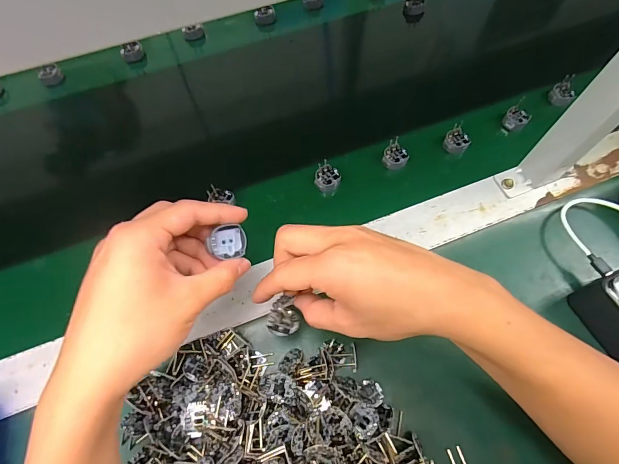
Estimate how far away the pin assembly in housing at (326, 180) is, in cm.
40.6
